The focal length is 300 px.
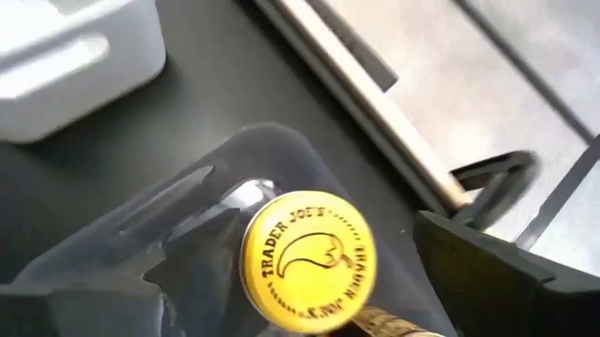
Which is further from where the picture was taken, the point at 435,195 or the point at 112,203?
the point at 435,195

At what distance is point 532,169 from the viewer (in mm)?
228

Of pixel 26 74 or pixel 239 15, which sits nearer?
pixel 26 74

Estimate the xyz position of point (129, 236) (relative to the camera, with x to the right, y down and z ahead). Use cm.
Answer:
(-8.6, 3.2, 14.8)

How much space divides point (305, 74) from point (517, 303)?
228 millimetres

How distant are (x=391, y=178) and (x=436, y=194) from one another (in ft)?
0.122

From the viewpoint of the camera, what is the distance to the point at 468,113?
879mm

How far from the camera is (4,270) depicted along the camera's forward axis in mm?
182

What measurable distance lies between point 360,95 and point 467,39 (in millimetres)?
924

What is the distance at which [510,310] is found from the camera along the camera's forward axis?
0.215 feet

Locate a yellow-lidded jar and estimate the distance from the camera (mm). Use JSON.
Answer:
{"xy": [309, 265], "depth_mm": 91}

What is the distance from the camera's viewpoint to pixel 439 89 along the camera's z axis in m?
0.876

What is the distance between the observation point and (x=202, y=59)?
0.792 ft

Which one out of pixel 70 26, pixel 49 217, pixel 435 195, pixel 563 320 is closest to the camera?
pixel 563 320

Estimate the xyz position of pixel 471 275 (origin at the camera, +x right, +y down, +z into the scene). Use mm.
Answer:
(43, 27, 78)

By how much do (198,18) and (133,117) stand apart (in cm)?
9.9

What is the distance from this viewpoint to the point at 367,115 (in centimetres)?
24.4

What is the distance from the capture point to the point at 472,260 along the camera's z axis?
0.077 metres
